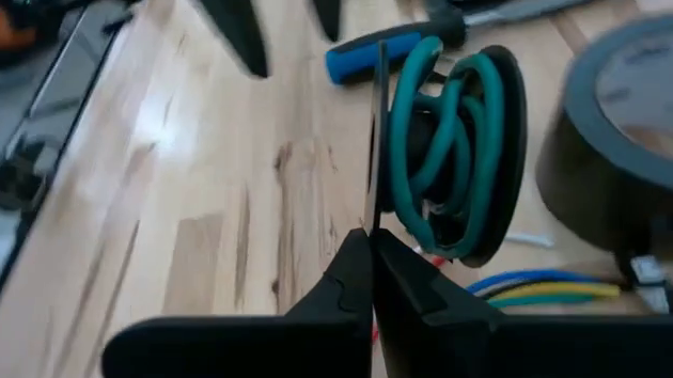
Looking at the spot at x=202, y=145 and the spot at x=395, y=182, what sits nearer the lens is the spot at x=395, y=182.
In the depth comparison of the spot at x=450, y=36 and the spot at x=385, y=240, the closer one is the spot at x=385, y=240.
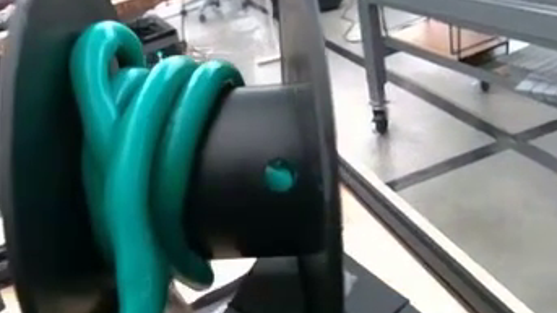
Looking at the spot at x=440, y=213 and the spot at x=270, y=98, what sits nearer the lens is the spot at x=270, y=98.
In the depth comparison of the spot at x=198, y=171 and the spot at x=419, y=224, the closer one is the spot at x=198, y=171.
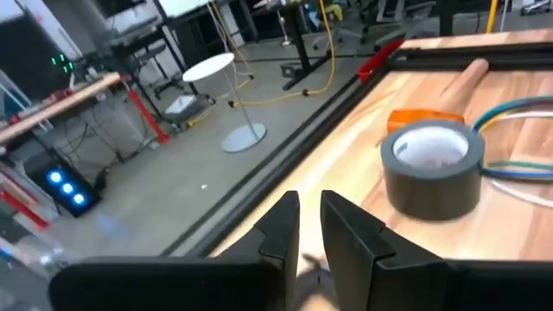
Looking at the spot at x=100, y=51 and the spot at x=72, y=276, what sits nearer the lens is the spot at x=72, y=276.
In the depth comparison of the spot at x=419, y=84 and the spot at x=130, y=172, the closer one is the spot at x=419, y=84.
